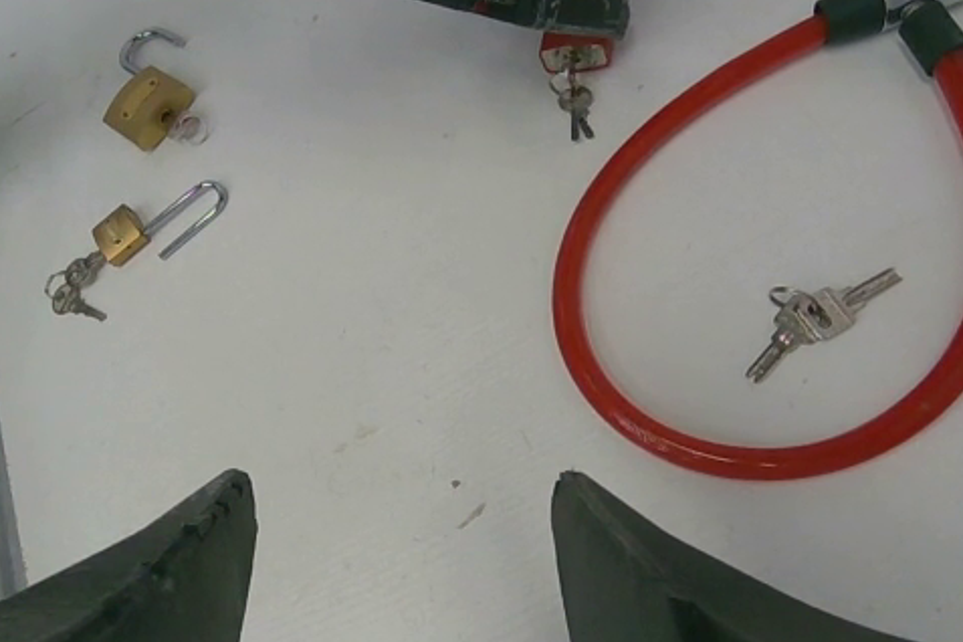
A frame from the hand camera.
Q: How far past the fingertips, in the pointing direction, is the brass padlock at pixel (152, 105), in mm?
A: 355 mm
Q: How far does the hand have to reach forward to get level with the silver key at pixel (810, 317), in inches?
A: 5.5 in
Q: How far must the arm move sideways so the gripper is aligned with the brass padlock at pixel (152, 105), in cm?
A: 15.8 cm left
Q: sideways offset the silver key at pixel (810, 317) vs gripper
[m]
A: 0.159 m right
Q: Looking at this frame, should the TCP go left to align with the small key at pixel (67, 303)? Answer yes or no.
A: yes
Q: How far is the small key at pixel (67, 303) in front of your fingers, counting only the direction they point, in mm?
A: 255 mm
